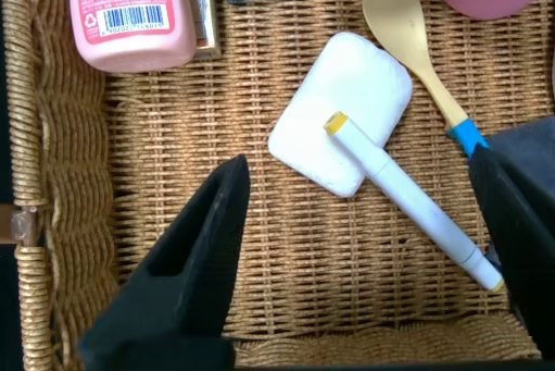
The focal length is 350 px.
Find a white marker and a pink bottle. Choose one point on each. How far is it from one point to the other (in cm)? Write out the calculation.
White marker: at (413, 201), depth ≈ 20.0 cm
Pink bottle: at (131, 23), depth ≈ 16.0 cm
Offset across the image ≈ 16.2 cm
Depth offset = 20.0 - 16.0 = 4.0 cm
Distance = sqrt(offset across the image^2 + depth offset^2) = sqrt(16.2^2 + 4.0^2) = 16.7 cm
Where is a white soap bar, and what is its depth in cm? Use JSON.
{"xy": [360, 82], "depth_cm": 19.5}
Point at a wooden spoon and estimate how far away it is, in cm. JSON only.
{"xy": [408, 34], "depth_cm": 22.1}
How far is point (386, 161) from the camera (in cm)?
19.2
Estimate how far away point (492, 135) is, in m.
0.233
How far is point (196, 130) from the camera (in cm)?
21.5
